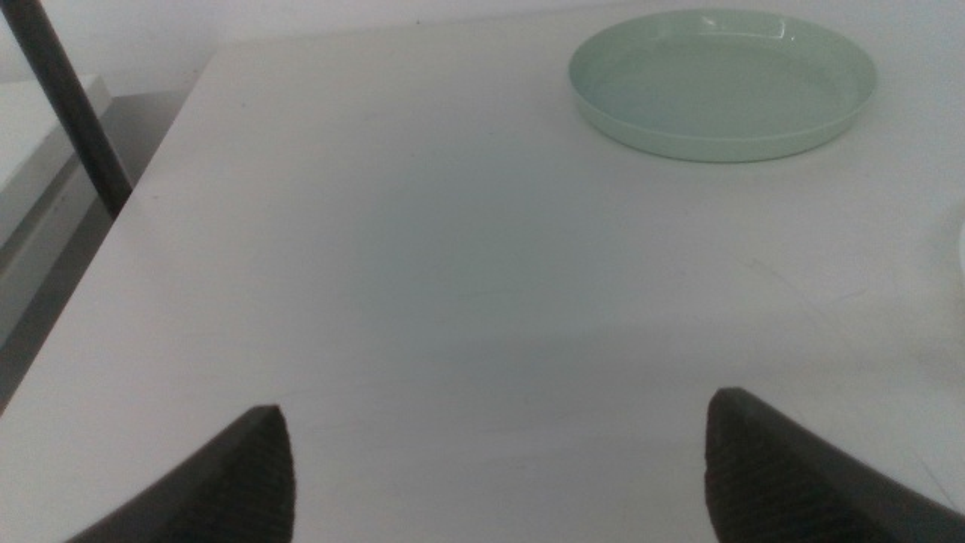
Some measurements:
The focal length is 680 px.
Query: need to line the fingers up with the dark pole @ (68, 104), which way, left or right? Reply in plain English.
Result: From what I can see, left.
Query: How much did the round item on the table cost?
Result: The photo doesn't show its price, so I can't tell what it cost.
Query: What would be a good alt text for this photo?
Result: A round, pale green tray with a low rim sits near the back of a white tabletop, with two dark gripper fingers in the foreground.
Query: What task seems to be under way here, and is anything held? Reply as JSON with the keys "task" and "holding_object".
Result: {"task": "unclear; the gripper is open above a mostly bare table", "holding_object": false}
